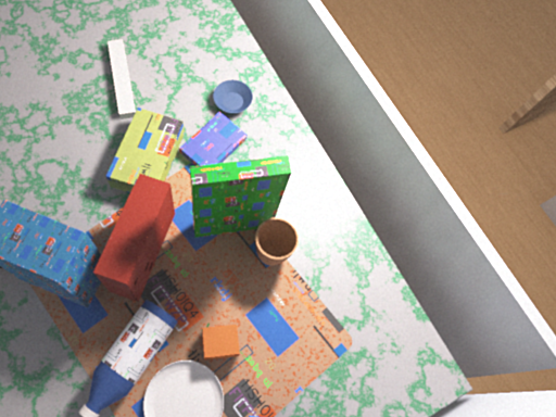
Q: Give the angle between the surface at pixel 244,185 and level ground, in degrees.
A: Approx. 90 degrees.
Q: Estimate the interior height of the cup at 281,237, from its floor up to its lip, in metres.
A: Approx. 0.089 m.
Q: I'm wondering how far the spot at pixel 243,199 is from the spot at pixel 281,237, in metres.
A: Approx. 0.169 m.
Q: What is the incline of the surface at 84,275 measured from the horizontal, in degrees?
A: Approx. 90 degrees.
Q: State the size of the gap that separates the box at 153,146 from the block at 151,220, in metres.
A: Approx. 0.012 m.
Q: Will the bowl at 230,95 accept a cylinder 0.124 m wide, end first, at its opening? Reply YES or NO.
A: NO.
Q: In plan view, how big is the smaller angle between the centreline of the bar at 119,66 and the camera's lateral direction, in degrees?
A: Approx. 75 degrees.
